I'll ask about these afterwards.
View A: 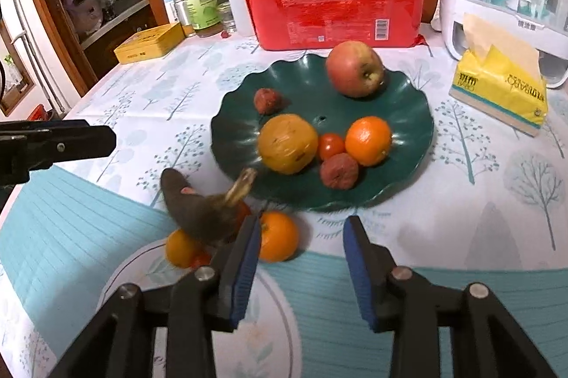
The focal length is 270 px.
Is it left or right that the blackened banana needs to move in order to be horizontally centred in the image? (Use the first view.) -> right
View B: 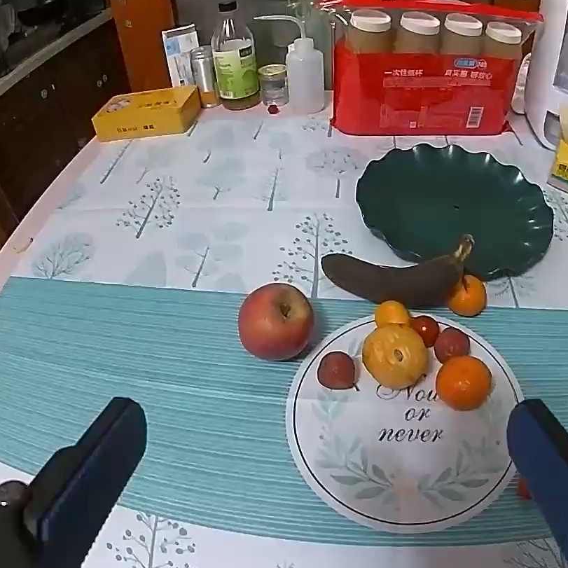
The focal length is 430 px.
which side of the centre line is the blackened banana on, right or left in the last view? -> right
